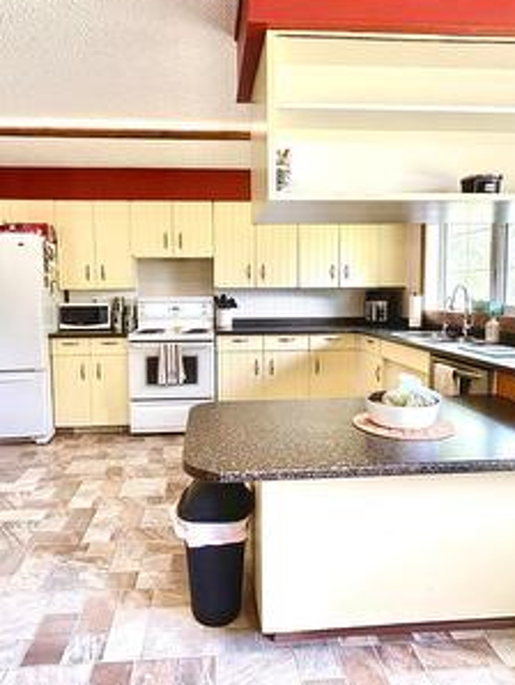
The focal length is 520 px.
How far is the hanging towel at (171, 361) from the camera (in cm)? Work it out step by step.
Edges: (171, 342), (171, 385)
Physical span ≈ 37.8 cm
Span in the image = 385 − 342 = 43 px
Depth = focal length × physical span / span in the image = 520 × 37.8 / 43 = 457.1 cm
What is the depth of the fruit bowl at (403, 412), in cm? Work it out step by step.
Edges: (366, 409), (440, 409)
Physical span ≈ 27.2 cm
Span in the image = 440 − 366 = 74 px
Depth = focal length × physical span / span in the image = 520 × 27.2 / 74 = 191.1 cm
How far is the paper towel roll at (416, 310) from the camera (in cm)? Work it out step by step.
Edges: (416, 293), (415, 328)
Physical span ≈ 31.0 cm
Span in the image = √((416 − 415)² + (328 − 293)²) = 35 px
Depth = focal length × physical span / span in the image = 520 × 31.0 / 35 = 460.6 cm
